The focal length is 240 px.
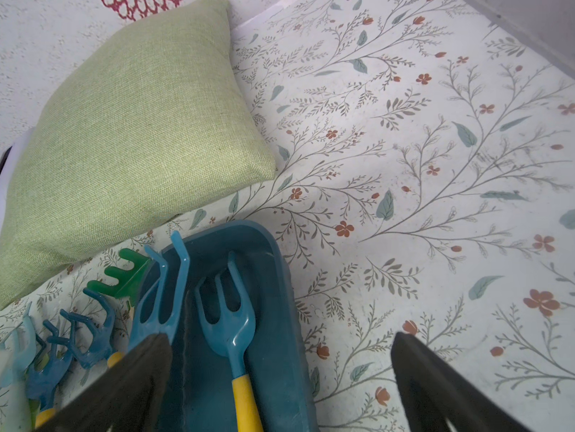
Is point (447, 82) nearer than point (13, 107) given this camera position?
Yes

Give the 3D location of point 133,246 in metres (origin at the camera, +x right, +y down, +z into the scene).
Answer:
(-0.245, 0.045, 0.376)

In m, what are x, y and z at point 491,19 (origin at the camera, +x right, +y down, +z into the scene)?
(0.256, -0.229, 0.306)

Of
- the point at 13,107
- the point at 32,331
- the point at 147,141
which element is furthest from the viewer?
the point at 13,107

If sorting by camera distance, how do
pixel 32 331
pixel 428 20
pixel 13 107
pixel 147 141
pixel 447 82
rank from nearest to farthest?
pixel 147 141
pixel 447 82
pixel 428 20
pixel 32 331
pixel 13 107

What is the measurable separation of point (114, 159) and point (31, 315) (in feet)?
1.152

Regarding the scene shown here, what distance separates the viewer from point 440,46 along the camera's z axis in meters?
0.316

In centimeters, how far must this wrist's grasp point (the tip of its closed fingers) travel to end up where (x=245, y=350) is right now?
18.2

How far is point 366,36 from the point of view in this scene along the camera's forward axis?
36.8 centimetres

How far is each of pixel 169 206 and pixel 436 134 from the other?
317 millimetres

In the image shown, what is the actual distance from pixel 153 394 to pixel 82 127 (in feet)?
1.070

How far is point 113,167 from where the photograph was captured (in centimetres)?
26.5

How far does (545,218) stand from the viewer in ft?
0.722

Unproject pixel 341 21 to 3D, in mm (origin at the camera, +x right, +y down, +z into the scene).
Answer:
(90, -304, 403)

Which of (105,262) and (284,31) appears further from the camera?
(284,31)

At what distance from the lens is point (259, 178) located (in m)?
0.271

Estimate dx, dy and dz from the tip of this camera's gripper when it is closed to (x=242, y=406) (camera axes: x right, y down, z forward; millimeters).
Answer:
(-38, 110, 122)

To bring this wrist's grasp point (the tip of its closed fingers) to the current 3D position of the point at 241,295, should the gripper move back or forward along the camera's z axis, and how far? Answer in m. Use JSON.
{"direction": "forward", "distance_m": 0.156}

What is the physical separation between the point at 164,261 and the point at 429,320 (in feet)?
0.842

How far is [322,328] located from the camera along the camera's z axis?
0.794 ft

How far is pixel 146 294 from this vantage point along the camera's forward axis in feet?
0.819

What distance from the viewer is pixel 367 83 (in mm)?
335

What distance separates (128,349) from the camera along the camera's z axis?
22.4 centimetres

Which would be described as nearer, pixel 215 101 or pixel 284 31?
pixel 215 101

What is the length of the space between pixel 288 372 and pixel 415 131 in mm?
280

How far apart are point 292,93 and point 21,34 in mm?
516

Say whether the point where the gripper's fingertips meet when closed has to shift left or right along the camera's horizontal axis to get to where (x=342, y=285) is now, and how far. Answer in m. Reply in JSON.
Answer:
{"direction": "right", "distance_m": 0.059}
